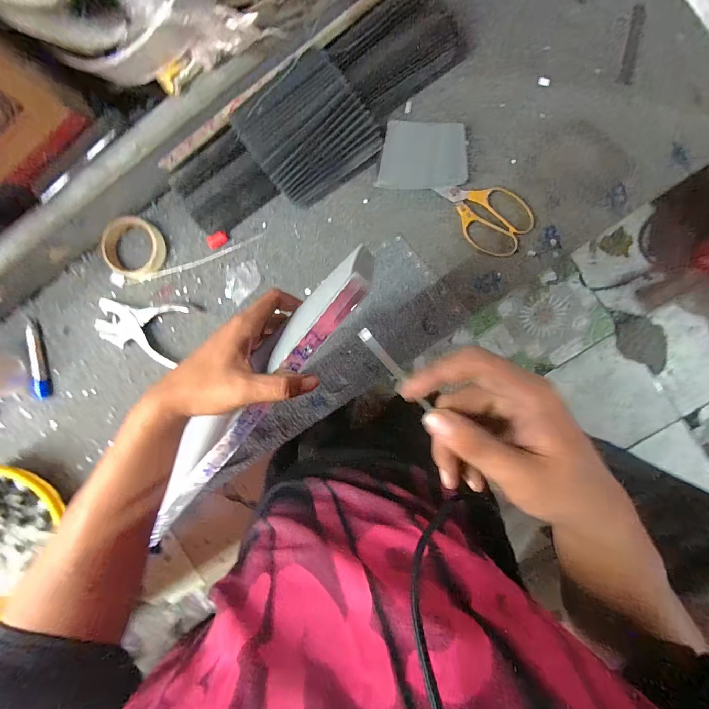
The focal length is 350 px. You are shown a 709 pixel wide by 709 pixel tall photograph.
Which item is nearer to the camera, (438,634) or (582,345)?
(438,634)

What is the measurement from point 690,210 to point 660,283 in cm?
29.0

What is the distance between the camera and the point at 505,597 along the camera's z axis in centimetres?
24.1

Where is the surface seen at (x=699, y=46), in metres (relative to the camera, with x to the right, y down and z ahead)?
(0.448, -0.400, 0.460)

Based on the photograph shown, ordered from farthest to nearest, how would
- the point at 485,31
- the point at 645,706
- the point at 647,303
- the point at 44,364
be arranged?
the point at 647,303 → the point at 44,364 → the point at 485,31 → the point at 645,706

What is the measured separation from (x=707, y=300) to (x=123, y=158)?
5.869 ft

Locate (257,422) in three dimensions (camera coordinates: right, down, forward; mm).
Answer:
(-149, 104, 545)

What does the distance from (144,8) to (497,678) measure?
0.62 meters

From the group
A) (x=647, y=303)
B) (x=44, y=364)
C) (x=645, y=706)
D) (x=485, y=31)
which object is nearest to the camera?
(x=645, y=706)

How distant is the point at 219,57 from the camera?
0.42 m

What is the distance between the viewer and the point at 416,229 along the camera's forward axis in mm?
510

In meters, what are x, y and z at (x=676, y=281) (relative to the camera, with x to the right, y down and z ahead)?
(1.139, -0.259, 1.255)

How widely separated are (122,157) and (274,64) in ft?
0.75

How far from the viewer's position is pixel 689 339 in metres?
1.30

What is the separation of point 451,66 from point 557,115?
16.0cm

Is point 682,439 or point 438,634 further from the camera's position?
point 682,439

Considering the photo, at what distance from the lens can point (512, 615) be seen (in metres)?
0.22

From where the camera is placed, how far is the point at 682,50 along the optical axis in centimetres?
46.3

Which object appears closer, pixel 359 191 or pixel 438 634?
pixel 438 634

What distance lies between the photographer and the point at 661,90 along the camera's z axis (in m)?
0.47

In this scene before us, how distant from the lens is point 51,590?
0.27m

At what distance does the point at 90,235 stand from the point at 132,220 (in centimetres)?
6.0

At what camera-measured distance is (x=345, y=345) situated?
20.80 inches
